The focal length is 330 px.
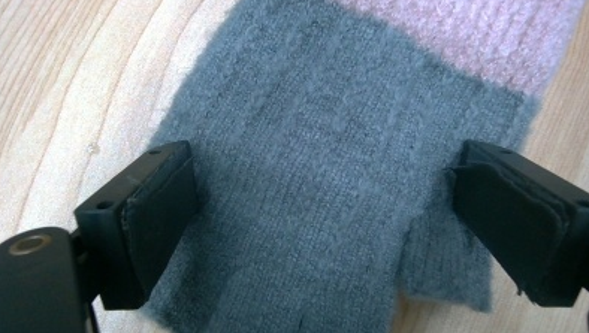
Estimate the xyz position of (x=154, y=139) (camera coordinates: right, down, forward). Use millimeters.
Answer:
(-48, -9, 112)

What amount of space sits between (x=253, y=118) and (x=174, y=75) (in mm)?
39

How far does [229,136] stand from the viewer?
0.319ft

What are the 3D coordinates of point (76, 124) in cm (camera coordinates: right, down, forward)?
(-7.5, -1.4, 11.3)

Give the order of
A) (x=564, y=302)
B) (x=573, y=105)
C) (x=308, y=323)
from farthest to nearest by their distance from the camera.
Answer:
1. (x=573, y=105)
2. (x=308, y=323)
3. (x=564, y=302)

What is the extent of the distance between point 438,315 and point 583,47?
0.11 metres

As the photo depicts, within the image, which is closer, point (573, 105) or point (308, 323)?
point (308, 323)

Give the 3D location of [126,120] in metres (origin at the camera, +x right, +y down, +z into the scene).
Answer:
(-0.058, -0.016, 0.113)

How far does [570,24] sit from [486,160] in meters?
0.08

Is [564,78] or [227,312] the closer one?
[227,312]

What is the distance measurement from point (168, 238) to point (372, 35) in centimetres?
8.5

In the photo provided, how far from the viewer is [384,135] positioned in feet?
0.32

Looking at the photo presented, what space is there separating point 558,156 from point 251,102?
0.11 meters

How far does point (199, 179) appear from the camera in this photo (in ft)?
0.32

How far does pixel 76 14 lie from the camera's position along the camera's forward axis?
11.9cm

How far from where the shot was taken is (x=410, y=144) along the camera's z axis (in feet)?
0.32

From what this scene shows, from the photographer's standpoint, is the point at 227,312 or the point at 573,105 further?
the point at 573,105

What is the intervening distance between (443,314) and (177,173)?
0.295 feet

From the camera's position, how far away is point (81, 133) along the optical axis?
11.3cm

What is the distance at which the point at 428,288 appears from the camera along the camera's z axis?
0.297 feet

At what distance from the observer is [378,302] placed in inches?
3.52

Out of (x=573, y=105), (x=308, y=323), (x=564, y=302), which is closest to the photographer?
(x=564, y=302)

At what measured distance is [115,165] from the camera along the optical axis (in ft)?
0.36
